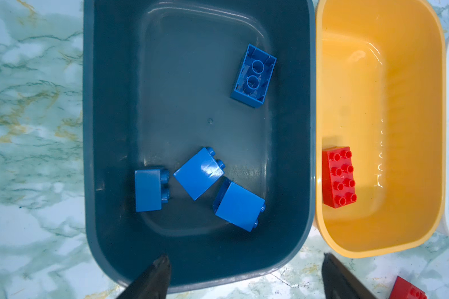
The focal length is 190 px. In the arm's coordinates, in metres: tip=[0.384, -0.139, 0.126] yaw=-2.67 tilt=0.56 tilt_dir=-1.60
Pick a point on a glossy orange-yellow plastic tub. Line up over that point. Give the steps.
Glossy orange-yellow plastic tub: pixel (379, 35)
Going straight down, the gripper lands at: (213, 213)
Gap right in the picture ≈ 0.209 m
Gap up in the picture ≈ 0.193 m
Picture right, in the arm's axes = (cos(yaw), sin(yaw)) = (cos(-2.67), sin(-2.67)) = (-0.891, -0.454)
Picture up, in the arm's axes = (-sin(yaw), cos(yaw)) = (0.454, -0.891)
Move = gap right * picture right + gap up * picture up = 0.209 * (-0.891, -0.454) + 0.193 * (0.454, -0.891) = (-0.099, -0.267) m
New position = tip + move = (0.384, -0.139) + (-0.099, -0.267) = (0.285, -0.406) m
Distance to move = sqrt((-0.099)^2 + (-0.267)^2) = 0.285 m
Lined up to begin with (within 0.02 m)? 0.285 >= 0.02, so no
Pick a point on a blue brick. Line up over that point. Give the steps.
Blue brick: pixel (237, 206)
Going straight down, the gripper lands at: (213, 213)
Gap right in the picture ≈ 0.022 m
Gap up in the picture ≈ 0.008 m
Picture right, in the arm's axes = (cos(yaw), sin(yaw)) = (cos(-2.67), sin(-2.67)) = (-0.891, -0.454)
Picture up, in the arm's axes = (-sin(yaw), cos(yaw)) = (0.454, -0.891)
Move = gap right * picture right + gap up * picture up = 0.022 * (-0.891, -0.454) + 0.008 * (0.454, -0.891) = (-0.016, -0.017) m
New position = tip + move = (0.384, -0.139) + (-0.016, -0.017) = (0.368, -0.156) m
Distance to move = sqrt((-0.016)^2 + (-0.017)^2) = 0.023 m
Lined up to begin with (within 0.02 m)? 0.023 >= 0.02, so no
